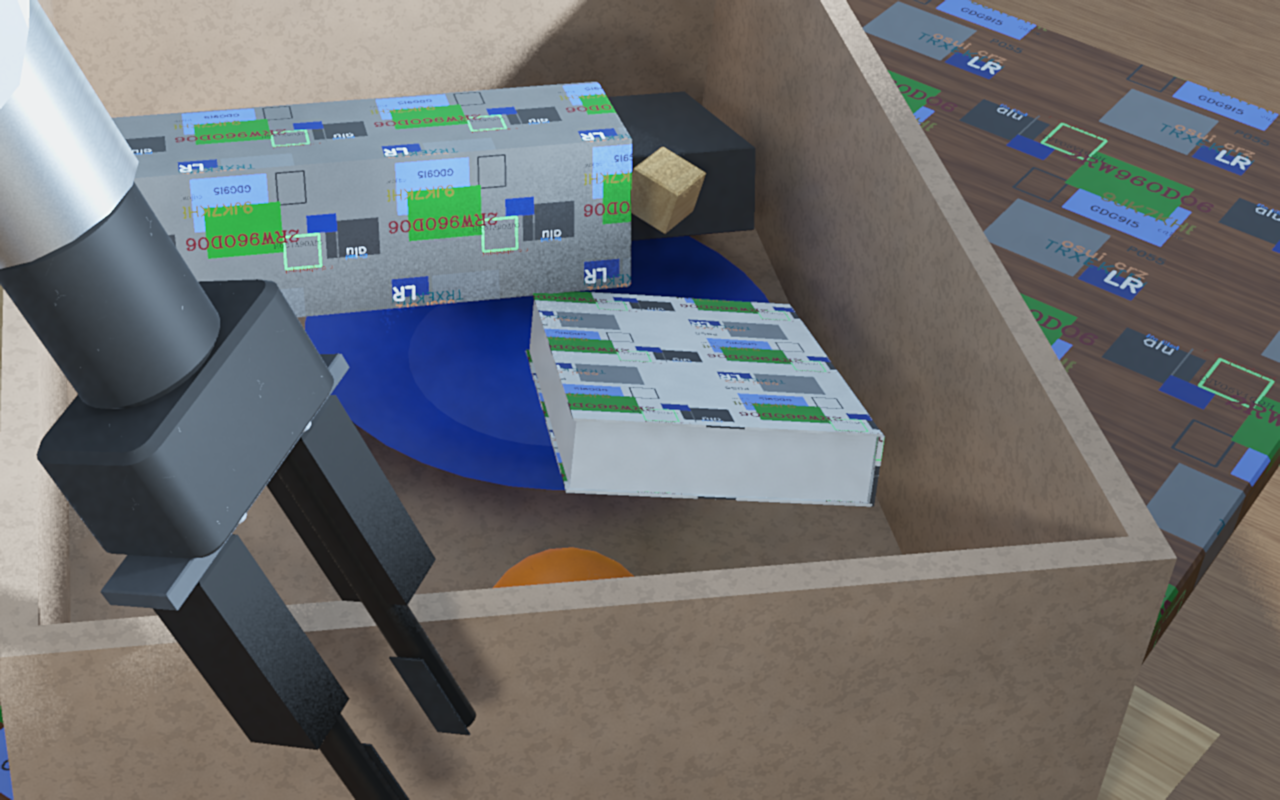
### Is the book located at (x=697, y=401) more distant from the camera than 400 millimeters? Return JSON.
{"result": true}

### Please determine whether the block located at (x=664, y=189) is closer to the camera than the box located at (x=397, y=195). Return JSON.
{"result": false}

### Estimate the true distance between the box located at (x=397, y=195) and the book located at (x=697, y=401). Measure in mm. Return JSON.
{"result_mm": 173}

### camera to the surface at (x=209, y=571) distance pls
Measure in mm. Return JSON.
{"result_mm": 547}

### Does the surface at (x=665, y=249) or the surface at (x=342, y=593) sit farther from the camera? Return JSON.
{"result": "surface at (x=665, y=249)"}

